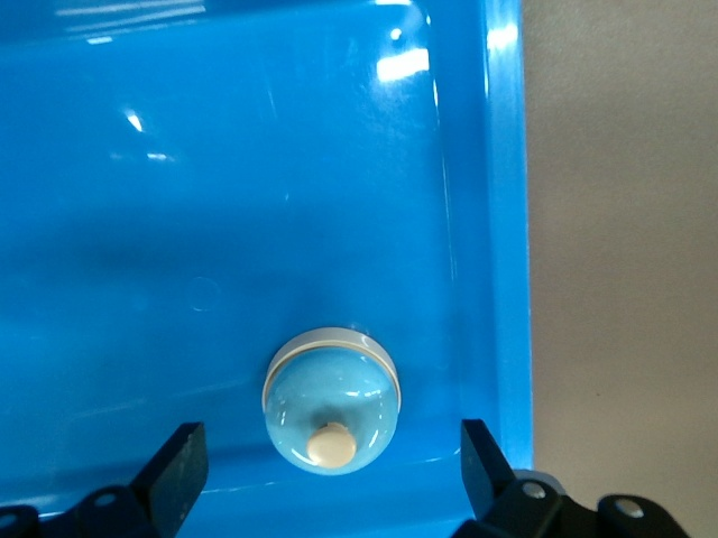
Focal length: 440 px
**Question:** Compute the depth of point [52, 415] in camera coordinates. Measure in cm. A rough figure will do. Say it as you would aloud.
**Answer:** twenty-one centimetres

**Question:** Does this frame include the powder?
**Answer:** no

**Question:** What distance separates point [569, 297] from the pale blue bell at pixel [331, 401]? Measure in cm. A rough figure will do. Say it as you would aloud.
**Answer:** twelve centimetres

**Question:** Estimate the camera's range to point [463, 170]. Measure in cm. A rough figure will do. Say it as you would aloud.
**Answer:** seventeen centimetres

